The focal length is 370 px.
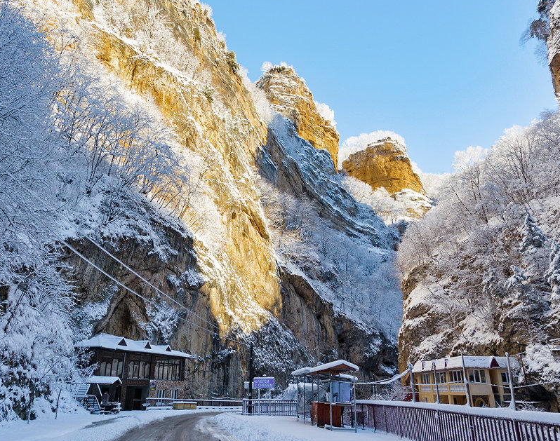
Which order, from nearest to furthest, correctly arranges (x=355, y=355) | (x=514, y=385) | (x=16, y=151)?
(x=16, y=151)
(x=514, y=385)
(x=355, y=355)

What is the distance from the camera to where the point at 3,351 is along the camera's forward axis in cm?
1366

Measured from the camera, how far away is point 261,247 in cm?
5528

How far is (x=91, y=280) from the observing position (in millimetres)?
28017

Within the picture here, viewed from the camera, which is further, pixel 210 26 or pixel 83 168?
pixel 210 26

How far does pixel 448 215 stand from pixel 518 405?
24.7m

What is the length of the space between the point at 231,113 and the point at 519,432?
64217 millimetres

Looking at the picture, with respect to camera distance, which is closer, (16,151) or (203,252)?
(16,151)

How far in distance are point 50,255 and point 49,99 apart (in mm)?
7279

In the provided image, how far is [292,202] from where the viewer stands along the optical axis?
77.8 metres

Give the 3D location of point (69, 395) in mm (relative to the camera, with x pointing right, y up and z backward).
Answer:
(-13104, -10838, -22063)

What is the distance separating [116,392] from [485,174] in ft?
141

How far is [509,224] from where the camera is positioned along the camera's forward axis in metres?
33.1

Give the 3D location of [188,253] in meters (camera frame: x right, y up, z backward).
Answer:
(-9.87, -3.54, -39.20)

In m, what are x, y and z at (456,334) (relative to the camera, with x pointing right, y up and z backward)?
(15.43, -10.11, -33.72)

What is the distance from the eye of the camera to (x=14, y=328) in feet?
47.4

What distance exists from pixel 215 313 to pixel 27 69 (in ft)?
105

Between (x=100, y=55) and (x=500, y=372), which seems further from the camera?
(x=100, y=55)

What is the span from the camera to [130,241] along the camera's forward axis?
31.8 m

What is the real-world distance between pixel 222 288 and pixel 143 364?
12600 millimetres

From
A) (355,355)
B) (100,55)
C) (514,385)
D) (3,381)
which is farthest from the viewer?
(355,355)

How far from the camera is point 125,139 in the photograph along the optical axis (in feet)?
115

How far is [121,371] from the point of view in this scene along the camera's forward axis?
3014 centimetres
